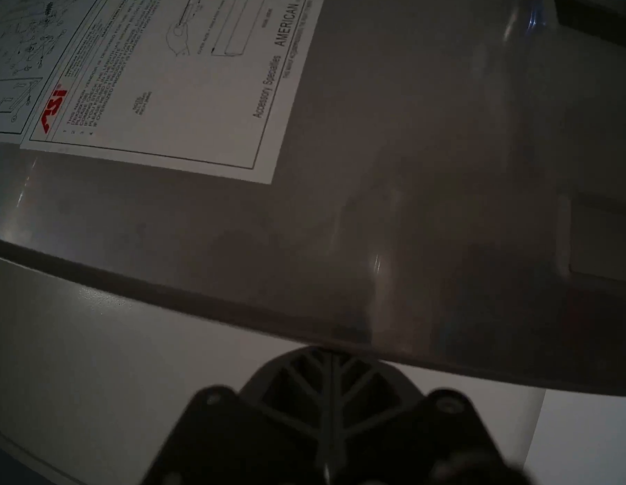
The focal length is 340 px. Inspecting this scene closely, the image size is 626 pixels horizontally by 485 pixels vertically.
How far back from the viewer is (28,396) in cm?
52.4

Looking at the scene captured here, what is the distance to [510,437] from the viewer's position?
1.383 feet

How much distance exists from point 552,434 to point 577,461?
2.59 inches

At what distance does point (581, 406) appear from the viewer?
327mm

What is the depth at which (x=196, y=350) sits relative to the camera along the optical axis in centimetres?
48.9

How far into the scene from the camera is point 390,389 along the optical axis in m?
0.085

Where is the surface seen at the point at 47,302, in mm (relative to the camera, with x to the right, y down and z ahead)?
(-456, 102, 535)

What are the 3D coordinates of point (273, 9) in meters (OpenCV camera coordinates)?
(-0.021, -0.119, 0.161)

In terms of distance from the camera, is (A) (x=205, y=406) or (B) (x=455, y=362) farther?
(B) (x=455, y=362)

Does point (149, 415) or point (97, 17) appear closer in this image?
point (97, 17)

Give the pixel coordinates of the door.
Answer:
(419, 183)

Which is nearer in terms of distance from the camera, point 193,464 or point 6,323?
point 193,464

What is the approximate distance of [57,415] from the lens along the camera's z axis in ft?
1.678

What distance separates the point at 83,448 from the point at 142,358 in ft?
0.683

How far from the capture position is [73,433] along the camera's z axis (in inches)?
19.82

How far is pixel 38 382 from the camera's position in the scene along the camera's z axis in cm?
52.4

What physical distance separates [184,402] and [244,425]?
0.490 meters

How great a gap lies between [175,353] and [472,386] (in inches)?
16.91
